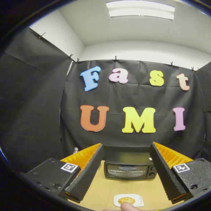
Of point (186, 153) and point (178, 84), the one in front from the camera's view is point (186, 153).
From the look of it, the small black toaster oven located at (129, 170) is 41.3 centimetres from the camera.
The camera sees point (135, 79) at a depth of 103.4 centimetres.
Point (80, 98) is at a depth of 105.0 centimetres.
